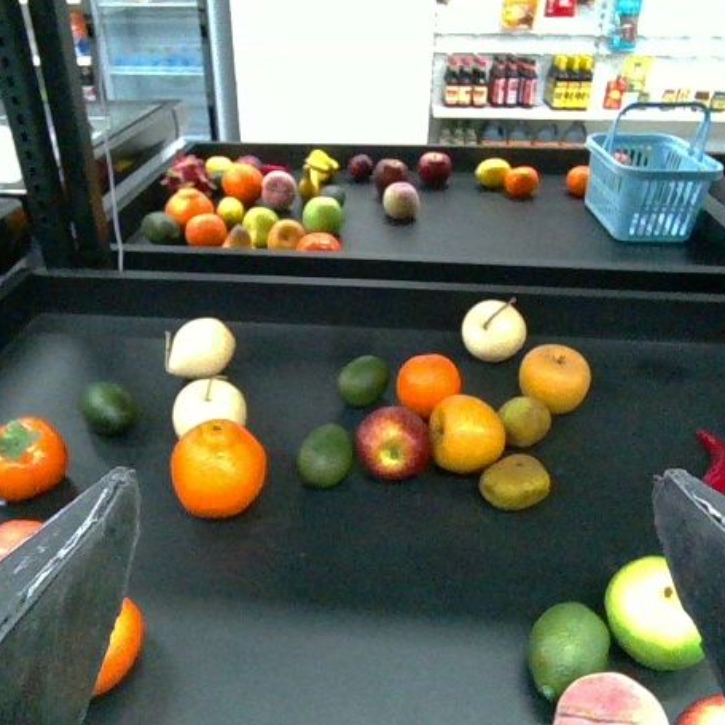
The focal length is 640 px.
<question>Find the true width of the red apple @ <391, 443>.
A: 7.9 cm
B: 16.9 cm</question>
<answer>A</answer>
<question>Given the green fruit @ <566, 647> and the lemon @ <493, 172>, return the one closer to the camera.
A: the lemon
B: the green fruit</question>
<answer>B</answer>
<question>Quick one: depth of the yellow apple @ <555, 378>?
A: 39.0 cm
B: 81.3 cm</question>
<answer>B</answer>
